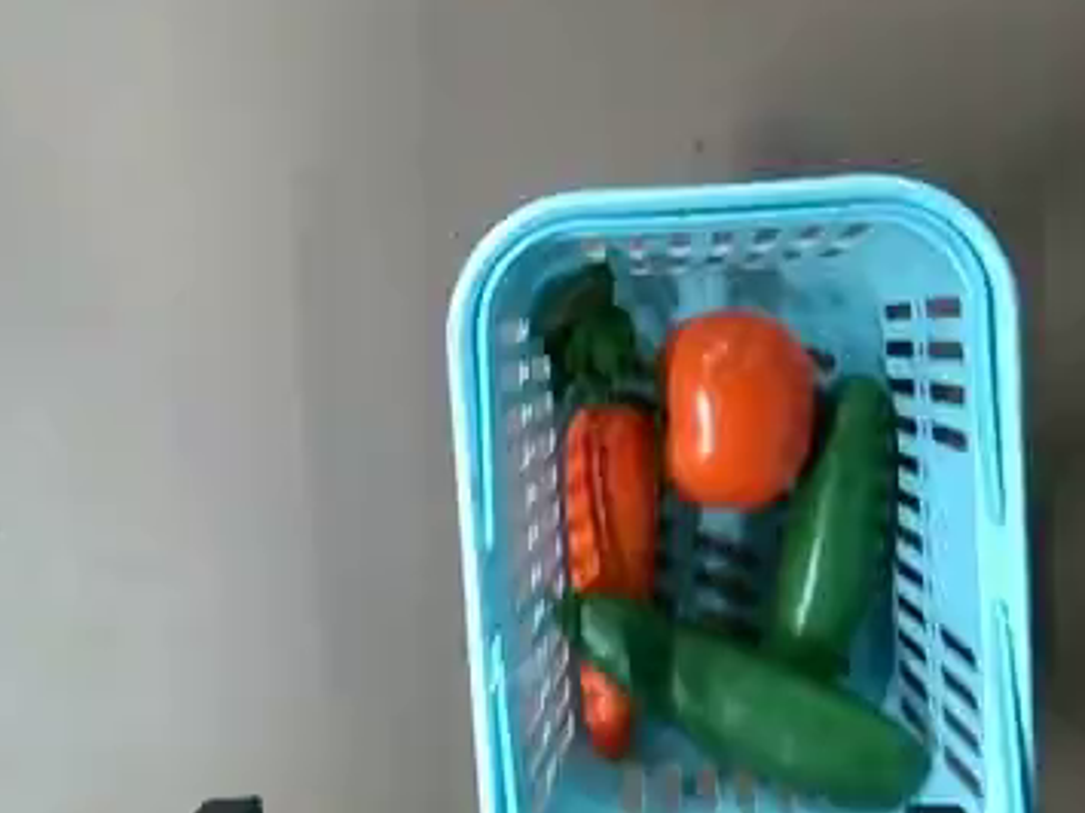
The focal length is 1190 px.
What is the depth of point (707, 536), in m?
0.57
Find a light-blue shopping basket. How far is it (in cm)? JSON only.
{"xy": [973, 435], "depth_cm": 43.3}
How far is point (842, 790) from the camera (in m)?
0.49
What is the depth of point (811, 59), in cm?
55.2
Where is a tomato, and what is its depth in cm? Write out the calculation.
Location: (731, 404)
Opposite edges: (741, 310), (741, 511)
Apparent size = 511 − 310 = 201 px
Actual size ≈ 8.5 cm
Distance from the camera = focal length × actual size ÷ apparent size = 1190 × 8.5 ÷ 201 = 50.3 cm
